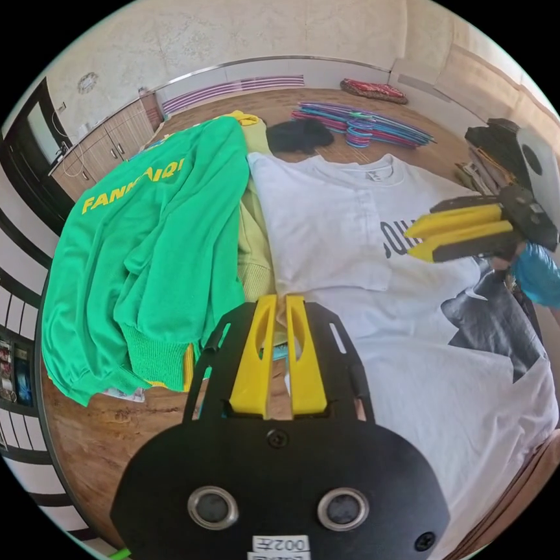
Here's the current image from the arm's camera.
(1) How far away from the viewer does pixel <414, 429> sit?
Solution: ~16.2 centimeters
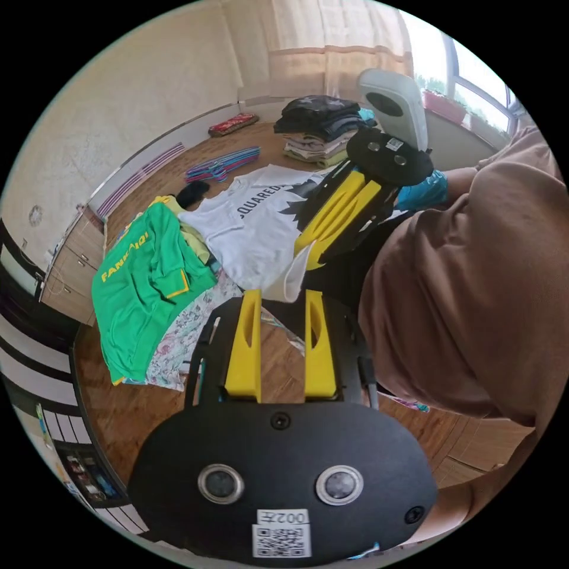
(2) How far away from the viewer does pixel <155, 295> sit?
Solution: ~53.4 centimeters
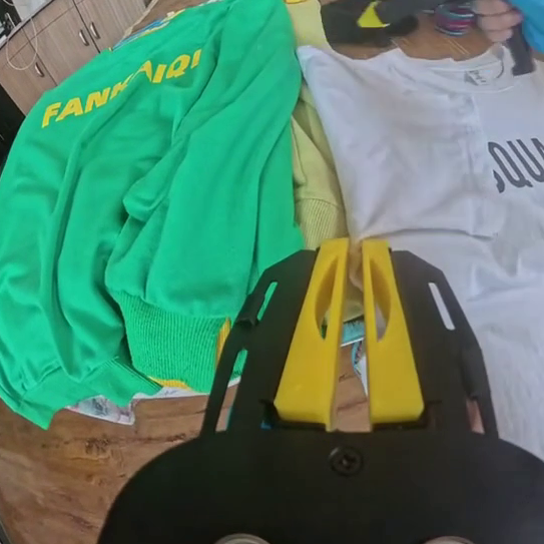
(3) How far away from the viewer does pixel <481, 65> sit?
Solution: ~36.7 centimeters
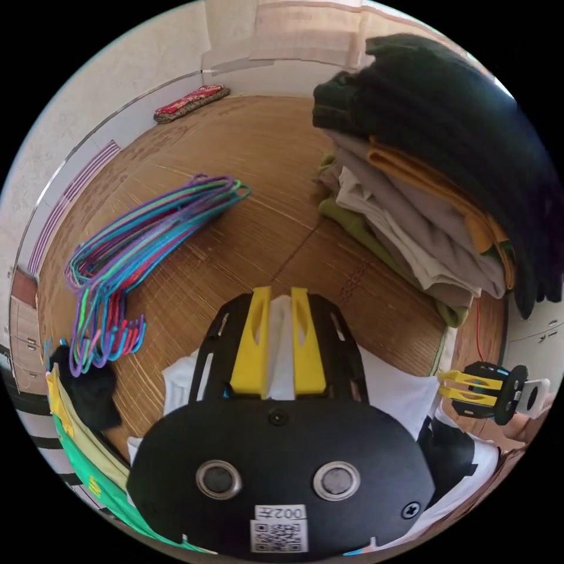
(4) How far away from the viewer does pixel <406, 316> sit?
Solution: ~27.2 centimeters
